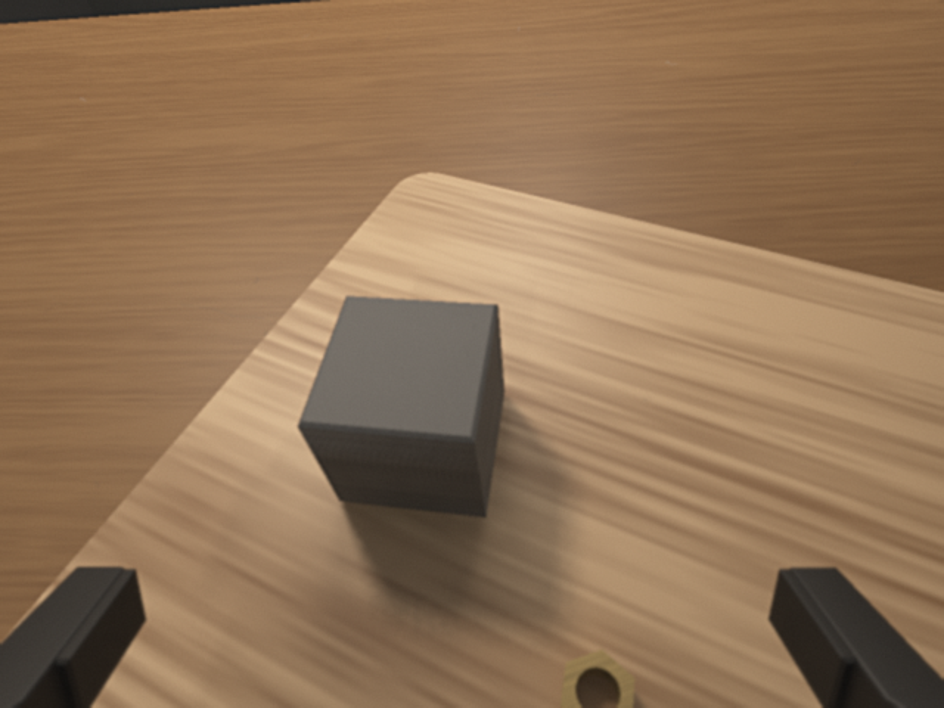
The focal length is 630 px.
**Question:** How much more must the gripper move forward for its fingers to be level with the spot at (325, 213)? (Unit: cm) Reply in plain English.
**Answer:** In the gripper's forward direction, the gap from the tips to the spot at (325, 213) measures 14.4 cm.

**Question:** How far should the hand move laterally to line up with the block located at (409, 404)? (Unit: cm) Reply in plain English.
**Answer:** The horizontal offset in the image from the tool tip to the block located at (409, 404) is 1.0 cm left.

**Question:** does the spot at (186, 255) fall within 8 cm of gripper tips
**Answer:** no

**Question:** I need to point straight at the spot at (325, 213). How much left/right, how much up/down? (Unit: cm) Reply in plain English.
**Answer:** Centering the claw on the spot at (325, 213) means moving it 4.8 cm left and 4.2 cm up.

**Question:** gripper pushed 5 cm where it points... still short of the block located at (409, 404)?
**Answer:** no

**Question:** Does the end effector need a leftward or rightward shift to align with the spot at (766, 522)? Reply in plain English.
**Answer:** Compared with the jaws, the spot at (766, 522) is off to the right.

**Question:** What is the depth gap between the gripper fingertips and the spot at (766, 522), along the approach direction only? (Unit: cm) Reply in plain English.
**Answer:** The forward distance from the fingertips along the gripper's axis to the spot at (766, 522) is 3.5 cm.

